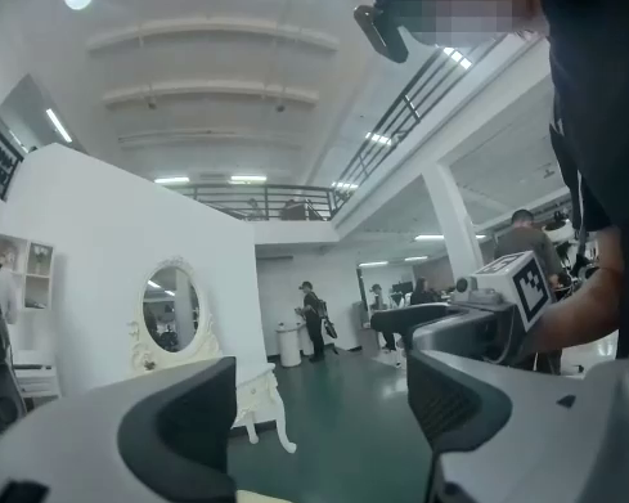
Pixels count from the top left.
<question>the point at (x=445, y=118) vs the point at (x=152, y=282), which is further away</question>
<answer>the point at (x=445, y=118)</answer>
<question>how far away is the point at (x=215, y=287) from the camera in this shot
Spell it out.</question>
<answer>one hundred sixty-six centimetres</answer>
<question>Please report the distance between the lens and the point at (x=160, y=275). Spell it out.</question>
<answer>one hundred ten centimetres</answer>
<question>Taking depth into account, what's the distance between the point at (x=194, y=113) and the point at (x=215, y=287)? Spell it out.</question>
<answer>four hundred seventy-two centimetres</answer>
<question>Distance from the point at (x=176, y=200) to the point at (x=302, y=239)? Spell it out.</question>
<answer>two hundred fifty-two centimetres</answer>
